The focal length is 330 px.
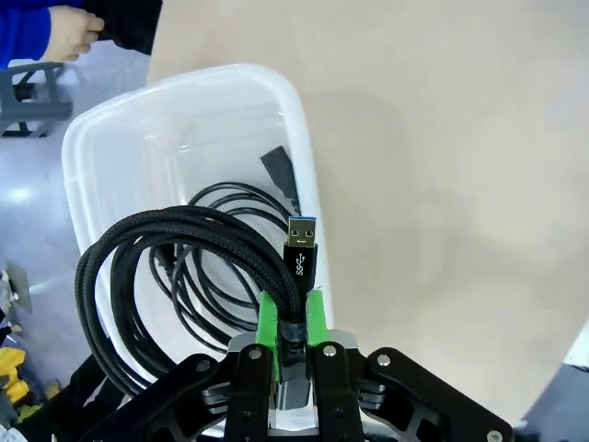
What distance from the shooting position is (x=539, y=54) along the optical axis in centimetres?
23.6

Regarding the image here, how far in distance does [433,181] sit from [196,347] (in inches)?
13.23

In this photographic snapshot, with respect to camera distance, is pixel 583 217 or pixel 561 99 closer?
pixel 561 99

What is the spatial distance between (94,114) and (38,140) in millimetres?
1807

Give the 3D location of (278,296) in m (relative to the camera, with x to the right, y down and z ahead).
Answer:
(-0.006, 0.029, 0.137)

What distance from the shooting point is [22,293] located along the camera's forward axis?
186.7 centimetres

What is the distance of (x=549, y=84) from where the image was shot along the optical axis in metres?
0.243

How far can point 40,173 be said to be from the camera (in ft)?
4.935

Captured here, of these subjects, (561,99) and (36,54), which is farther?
(36,54)

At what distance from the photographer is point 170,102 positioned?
23.2 centimetres

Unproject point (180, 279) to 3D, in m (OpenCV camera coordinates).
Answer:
(-0.122, 0.057, 0.344)

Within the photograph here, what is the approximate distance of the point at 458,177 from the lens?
0.293 m

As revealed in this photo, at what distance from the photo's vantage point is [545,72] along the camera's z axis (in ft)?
0.788

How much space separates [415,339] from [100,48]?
65.68 inches

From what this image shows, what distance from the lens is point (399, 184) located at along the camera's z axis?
30.7cm

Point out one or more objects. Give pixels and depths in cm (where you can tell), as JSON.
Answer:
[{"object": "braided coil", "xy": [179, 247]}, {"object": "bin", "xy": [304, 157], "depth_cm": 21.1}]

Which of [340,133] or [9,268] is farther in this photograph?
[9,268]

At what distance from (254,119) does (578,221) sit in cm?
37.0
